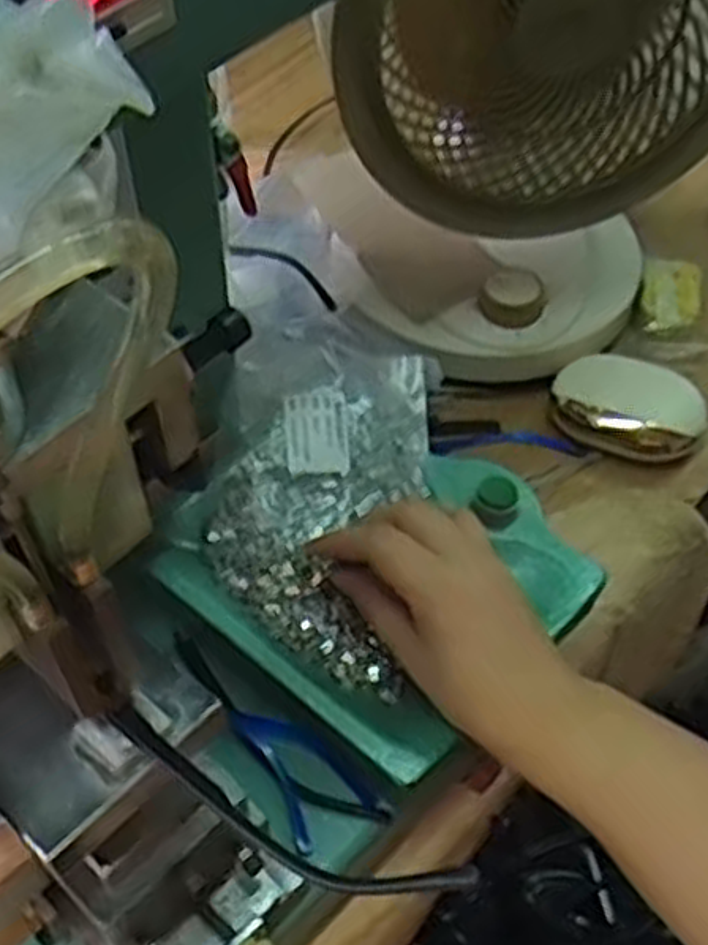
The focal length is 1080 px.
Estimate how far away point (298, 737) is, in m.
0.491
